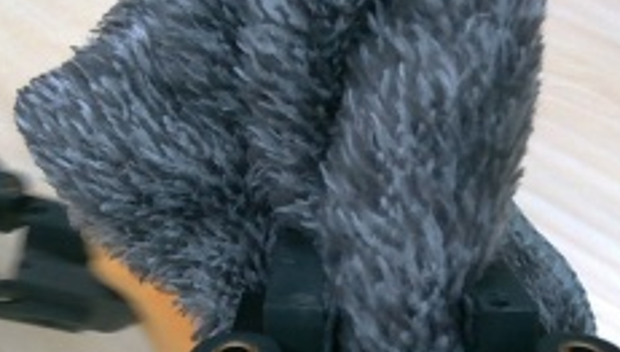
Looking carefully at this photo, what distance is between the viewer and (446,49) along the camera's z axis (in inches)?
3.02

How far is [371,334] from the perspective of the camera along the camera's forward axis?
0.077 m

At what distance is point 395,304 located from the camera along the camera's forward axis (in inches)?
3.01

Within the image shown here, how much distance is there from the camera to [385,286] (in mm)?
77

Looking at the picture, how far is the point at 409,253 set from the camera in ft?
0.253

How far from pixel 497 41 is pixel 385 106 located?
0.054 feet

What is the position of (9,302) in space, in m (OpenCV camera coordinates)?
(-0.081, 0.034, 0.157)

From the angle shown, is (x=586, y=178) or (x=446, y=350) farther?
(x=586, y=178)

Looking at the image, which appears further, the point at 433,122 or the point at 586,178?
the point at 586,178

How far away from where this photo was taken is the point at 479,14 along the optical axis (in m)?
0.076

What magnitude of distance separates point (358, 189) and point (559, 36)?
290mm

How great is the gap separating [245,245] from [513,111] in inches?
1.78

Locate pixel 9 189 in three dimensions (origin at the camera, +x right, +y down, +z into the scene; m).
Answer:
(-0.091, 0.004, 0.179)

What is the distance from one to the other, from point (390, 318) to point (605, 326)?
20.0 centimetres

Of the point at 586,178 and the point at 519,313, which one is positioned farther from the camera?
the point at 586,178

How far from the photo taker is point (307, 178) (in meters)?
0.088

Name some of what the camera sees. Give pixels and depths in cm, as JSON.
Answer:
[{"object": "grey fuzzy cloth", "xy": [323, 73], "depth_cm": 8.4}]

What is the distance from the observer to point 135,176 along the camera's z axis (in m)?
0.094
